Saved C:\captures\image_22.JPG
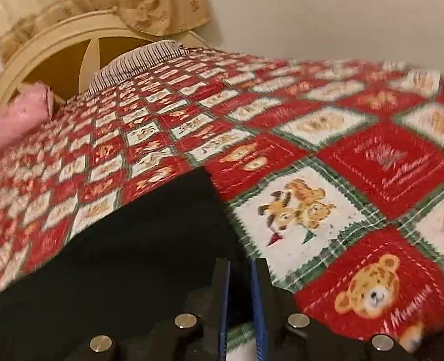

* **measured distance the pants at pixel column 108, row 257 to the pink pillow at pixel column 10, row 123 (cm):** 157.3
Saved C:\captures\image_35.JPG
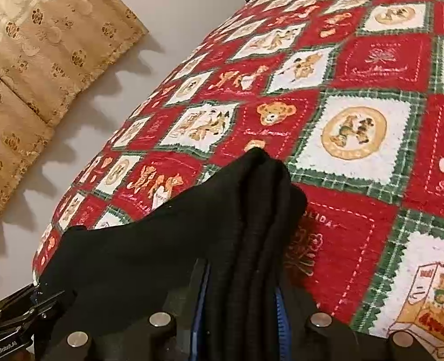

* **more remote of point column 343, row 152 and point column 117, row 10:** point column 117, row 10
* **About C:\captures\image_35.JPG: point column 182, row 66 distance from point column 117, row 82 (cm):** 85.7
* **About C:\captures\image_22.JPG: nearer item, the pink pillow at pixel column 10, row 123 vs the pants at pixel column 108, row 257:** pants
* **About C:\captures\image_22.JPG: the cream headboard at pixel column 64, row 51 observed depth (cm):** 145.5
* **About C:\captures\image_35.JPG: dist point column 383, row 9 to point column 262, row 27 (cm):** 27.2
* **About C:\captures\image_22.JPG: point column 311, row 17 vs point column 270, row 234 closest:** point column 270, row 234
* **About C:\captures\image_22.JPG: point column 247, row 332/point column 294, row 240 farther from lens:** point column 294, row 240
